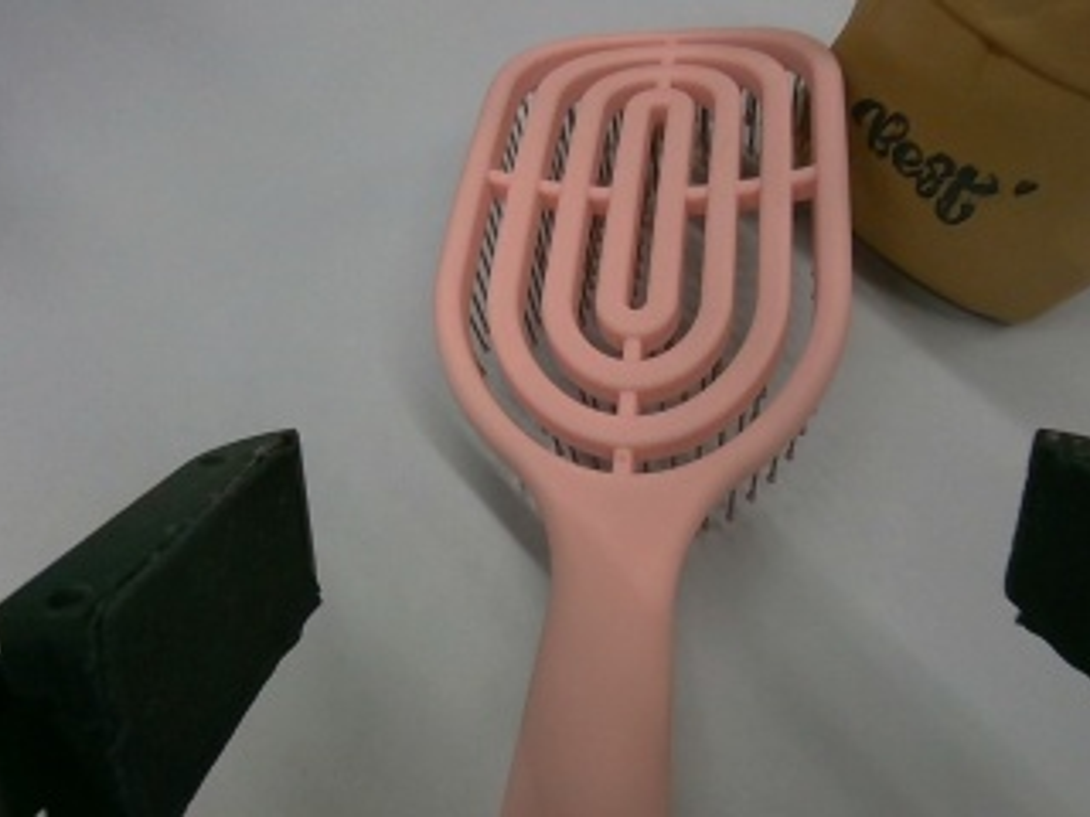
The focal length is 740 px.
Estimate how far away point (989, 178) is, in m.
0.135
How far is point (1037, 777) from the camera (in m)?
0.124
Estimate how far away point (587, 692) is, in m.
0.107
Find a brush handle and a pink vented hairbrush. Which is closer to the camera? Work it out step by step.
Brush handle: at (594, 740), depth ≈ 10.3 cm
Pink vented hairbrush: at (638, 318), depth ≈ 12.8 cm
Comparison: 10.3 < 12.8
Closer to the camera: brush handle
